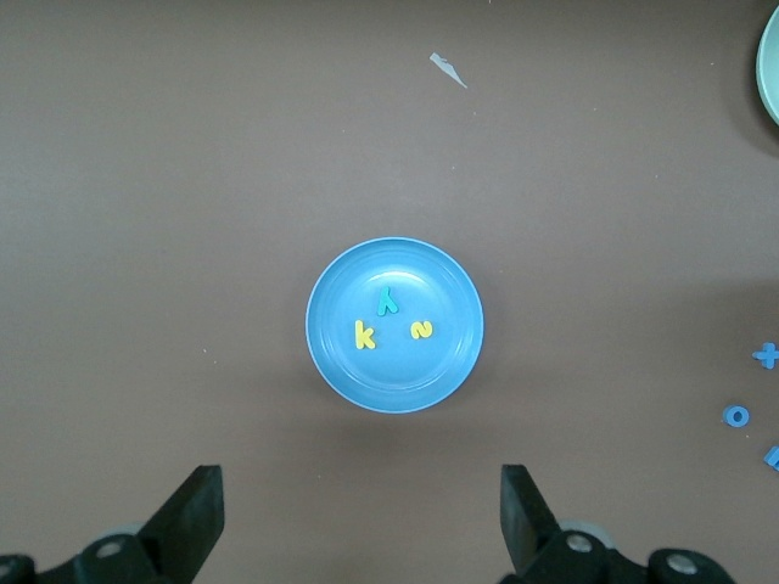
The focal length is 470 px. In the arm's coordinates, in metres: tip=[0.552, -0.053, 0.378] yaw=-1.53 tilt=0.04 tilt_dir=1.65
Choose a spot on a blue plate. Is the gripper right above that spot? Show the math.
Blue plate: at (393, 315)
Going straight down, the gripper lands at: (397, 321)
Offset right in the image ≈ -0.004 m
Offset up in the image ≈ 0.008 m
Image right, in the arm's axes = (cos(yaw), sin(yaw)) = (cos(-1.53), sin(-1.53)) = (0.041, -0.999)
Image up, in the arm's axes = (-sin(yaw), cos(yaw)) = (0.999, 0.041)
Move = offset right × image right + offset up × image up = -0.004 × (0.041, -0.999) + 0.008 × (0.999, 0.041) = (0.008, 0.004) m
Target = tip + move = (0.552, -0.053) + (0.008, 0.004) = (0.560, -0.049) m
Length of the move = √(0.008² + 0.004²) = 0.009 m
Lined up (within 0.02 m)? 0.009 < 0.02, so yes
